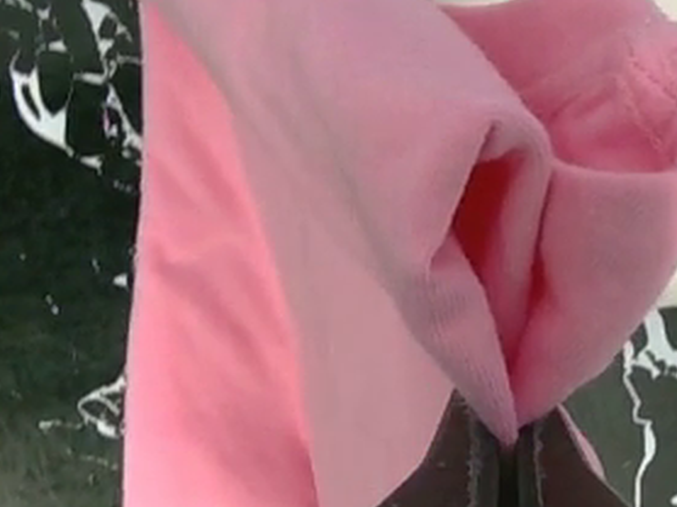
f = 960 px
**Question:** Estimate the distance from the camera to the spot at (69, 418). (in m) Reply in plain English.
**Answer:** Its depth is about 0.327 meters.

**Question:** Which has the larger distance to the camera, the spot at (103, 381) or the spot at (456, 427)? Reply in plain English.
**Answer:** It's the spot at (103, 381).

**Question:** the spot at (580, 269) further than 0.05 meters from cam
Return a boolean.
**Answer:** True

**Question:** Camera-wise, the spot at (444, 125) or the spot at (8, 57), which is closer? Reply in plain English.
**Answer:** Looks like the spot at (444, 125).

**Question:** Judging from the image, how far is the spot at (8, 57) from the spot at (444, 125) in m? Reply in plain English.
**Answer:** Looks like 0.239 meters.

**Question:** Looking at this photo, what's the depth of the spot at (463, 174) in m? Reply in plain English.
**Answer:** It's about 0.110 meters away.

